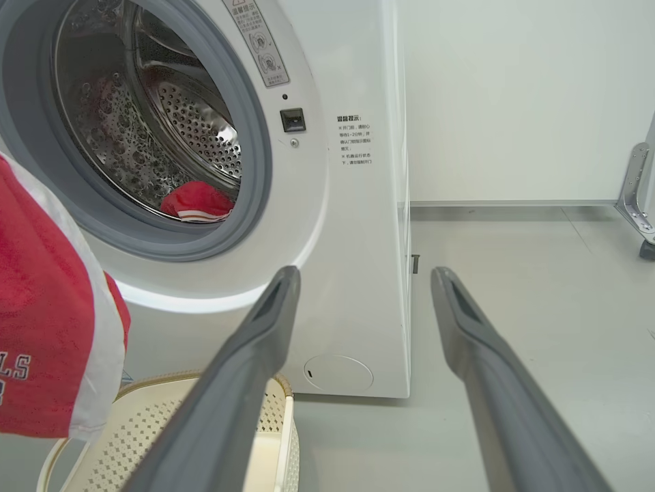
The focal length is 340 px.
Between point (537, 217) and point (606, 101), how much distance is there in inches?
12.52

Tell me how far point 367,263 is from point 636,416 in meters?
0.473

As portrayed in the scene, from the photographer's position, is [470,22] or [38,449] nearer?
[38,449]

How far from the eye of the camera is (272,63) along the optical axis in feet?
0.990

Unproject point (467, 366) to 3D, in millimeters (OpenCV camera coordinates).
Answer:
(34, 29, 77)

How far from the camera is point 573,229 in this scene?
836 millimetres

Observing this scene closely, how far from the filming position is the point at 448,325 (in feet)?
0.297

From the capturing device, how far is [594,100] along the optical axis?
0.700m

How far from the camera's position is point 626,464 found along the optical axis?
1.248 feet

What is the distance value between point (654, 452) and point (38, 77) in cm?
90.6

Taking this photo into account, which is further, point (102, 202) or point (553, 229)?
point (553, 229)

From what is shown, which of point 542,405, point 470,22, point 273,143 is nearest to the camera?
point 542,405

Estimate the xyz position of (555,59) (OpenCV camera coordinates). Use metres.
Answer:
(0.480, -0.393, 0.685)

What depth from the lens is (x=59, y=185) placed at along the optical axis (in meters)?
0.441

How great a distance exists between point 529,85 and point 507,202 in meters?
0.279

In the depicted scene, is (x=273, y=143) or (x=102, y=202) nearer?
(x=273, y=143)

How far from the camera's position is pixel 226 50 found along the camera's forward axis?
30.7cm

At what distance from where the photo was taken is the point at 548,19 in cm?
65.4

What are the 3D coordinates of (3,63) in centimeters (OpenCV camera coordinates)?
(-32.6, -18.2, 35.3)

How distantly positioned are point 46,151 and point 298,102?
342 millimetres

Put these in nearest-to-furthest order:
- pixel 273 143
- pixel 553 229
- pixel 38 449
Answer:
pixel 273 143, pixel 38 449, pixel 553 229

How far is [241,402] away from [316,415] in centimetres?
52.8

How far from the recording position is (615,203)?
794mm
